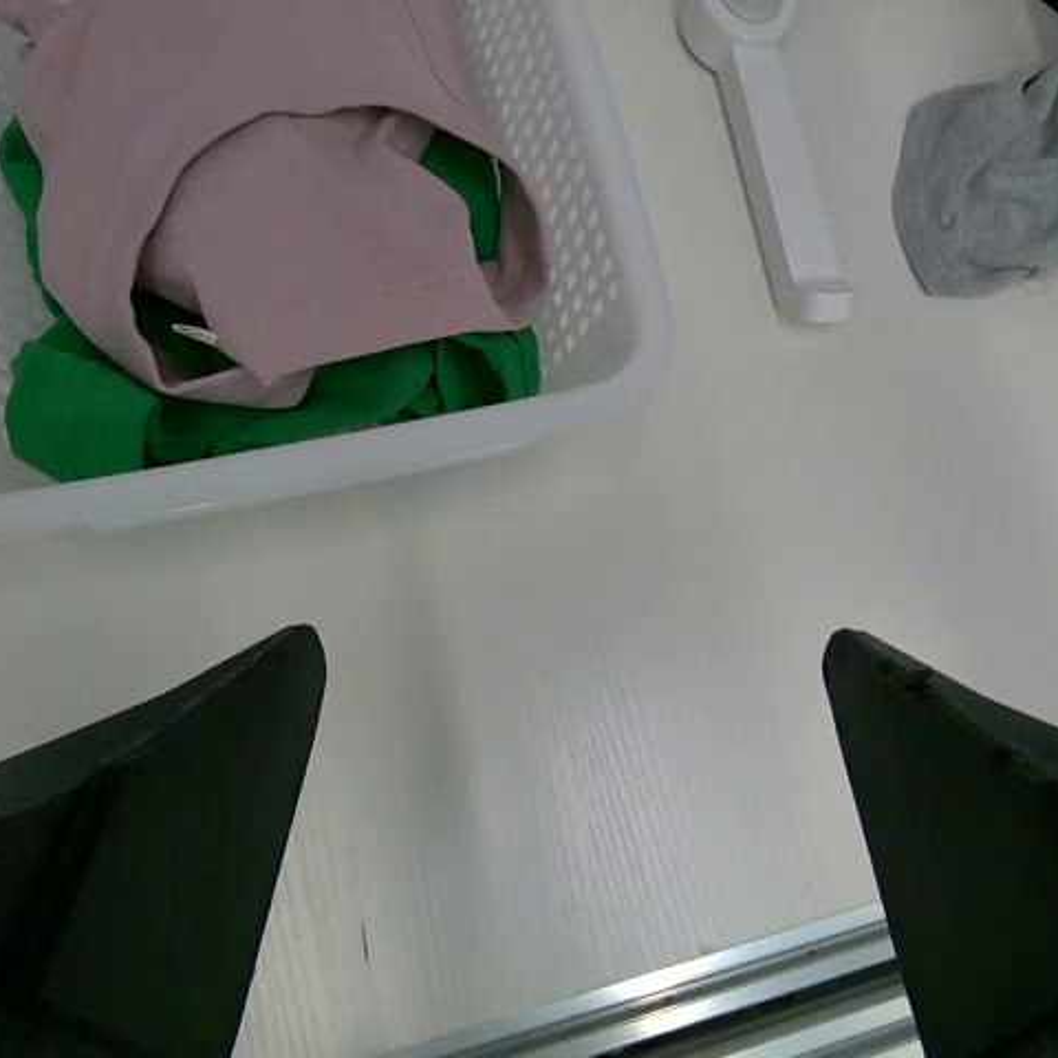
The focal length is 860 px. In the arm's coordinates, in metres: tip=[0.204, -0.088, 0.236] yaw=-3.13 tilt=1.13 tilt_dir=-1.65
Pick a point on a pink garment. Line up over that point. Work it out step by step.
Pink garment: pixel (228, 144)
Going straight down, the gripper lands at: (481, 712)
Gap right in the picture ≈ -0.105 m
Gap up in the picture ≈ 0.189 m
Picture right, in the arm's axes = (cos(yaw), sin(yaw)) = (cos(-3.13), sin(-3.13)) = (-1.000, -0.012)
Picture up, in the arm's axes = (-sin(yaw), cos(yaw)) = (0.012, -1.000)
Move = gap right × picture right + gap up × picture up = -0.105 × (-1.000, -0.012) + 0.189 × (0.012, -1.000) = (0.107, -0.188) m
New position = tip + move = (0.204, -0.088) + (0.107, -0.188) = (0.311, -0.276) m
Length of the move = √(0.107² + (-0.188)²) = 0.216 m
Lined up before the move (within 0.02 m)? 0.216 ≥ 0.02, so no
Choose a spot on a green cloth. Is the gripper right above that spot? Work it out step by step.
Green cloth: pixel (82, 419)
Going straight down, the gripper lands at: (481, 712)
Gap right in the picture ≈ -0.145 m
Gap up in the picture ≈ 0.092 m
Picture right, in the arm's axes = (cos(yaw), sin(yaw)) = (cos(-3.13), sin(-3.13)) = (-1.000, -0.012)
Picture up, in the arm's axes = (-sin(yaw), cos(yaw)) = (0.012, -1.000)
Move = gap right × picture right + gap up × picture up = -0.145 × (-1.000, -0.012) + 0.092 × (0.012, -1.000) = (0.146, -0.090) m
New position = tip + move = (0.204, -0.088) + (0.146, -0.090) = (0.350, -0.178) m
Length of the move = √(0.146² + (-0.090)²) = 0.172 m
Lined up (within 0.02 m)? 0.172 ≥ 0.02, so no
